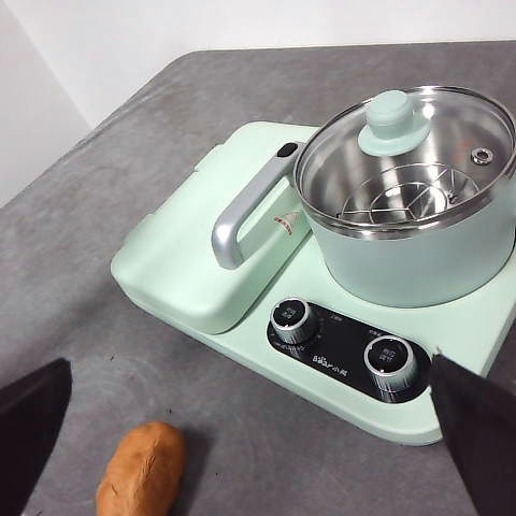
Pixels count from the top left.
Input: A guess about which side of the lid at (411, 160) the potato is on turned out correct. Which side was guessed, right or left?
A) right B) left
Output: B) left
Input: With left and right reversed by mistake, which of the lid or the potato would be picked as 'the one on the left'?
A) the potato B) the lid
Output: B) the lid
